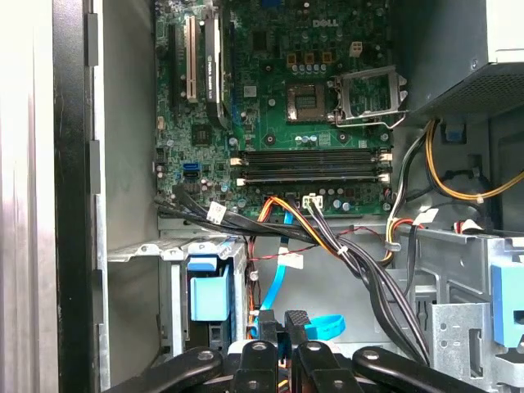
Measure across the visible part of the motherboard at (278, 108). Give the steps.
True size ≈ 24.4 cm
Edges: (156, 108), (399, 108)
Apparent size = 399 − 156 = 243 px
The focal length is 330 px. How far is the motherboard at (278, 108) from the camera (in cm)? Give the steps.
Depth = focal length × true size ÷ apparent size = 330 × 24.4 ÷ 243 = 33.1 cm
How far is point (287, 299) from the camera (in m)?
0.353
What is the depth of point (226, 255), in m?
0.209
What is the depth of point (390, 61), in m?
0.327
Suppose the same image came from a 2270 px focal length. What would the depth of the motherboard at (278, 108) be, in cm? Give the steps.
Depth = focal length × true size ÷ apparent size = 2270 × 24.4 ÷ 243 = 227.9 cm
